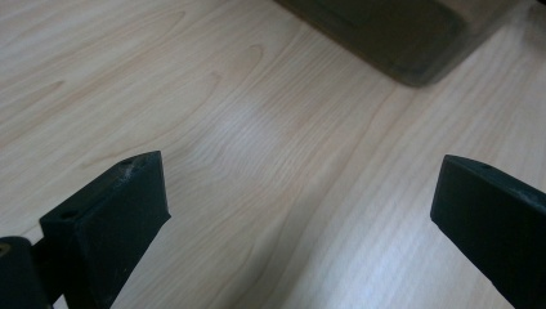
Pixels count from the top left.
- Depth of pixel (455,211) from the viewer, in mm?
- ~82 millimeters
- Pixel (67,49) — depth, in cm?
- ~18.3 centimeters
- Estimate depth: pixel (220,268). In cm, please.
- ~13.6 centimeters
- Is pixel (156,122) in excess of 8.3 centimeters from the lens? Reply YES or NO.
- YES
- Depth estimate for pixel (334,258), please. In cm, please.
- ~14.6 centimeters
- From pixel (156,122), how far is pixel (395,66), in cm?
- ~17.7 centimeters
